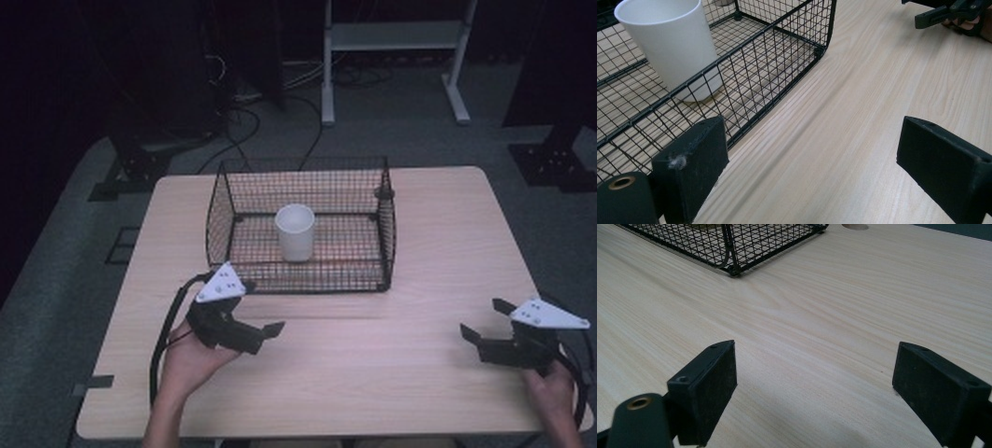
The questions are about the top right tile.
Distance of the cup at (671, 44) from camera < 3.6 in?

No

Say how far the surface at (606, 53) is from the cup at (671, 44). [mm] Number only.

224

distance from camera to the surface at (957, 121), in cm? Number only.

25.0

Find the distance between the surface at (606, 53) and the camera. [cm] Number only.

30.8

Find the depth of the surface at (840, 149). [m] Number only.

0.223

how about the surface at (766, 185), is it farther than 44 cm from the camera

No

